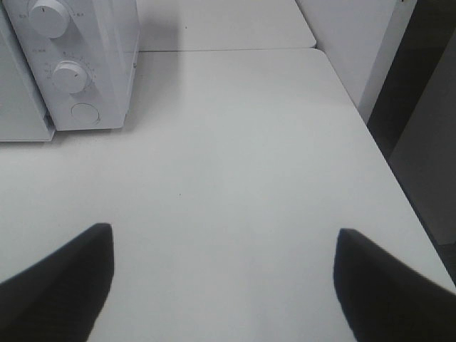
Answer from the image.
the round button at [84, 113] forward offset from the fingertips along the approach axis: 14.8 inches.
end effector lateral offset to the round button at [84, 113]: 7.4 inches left.
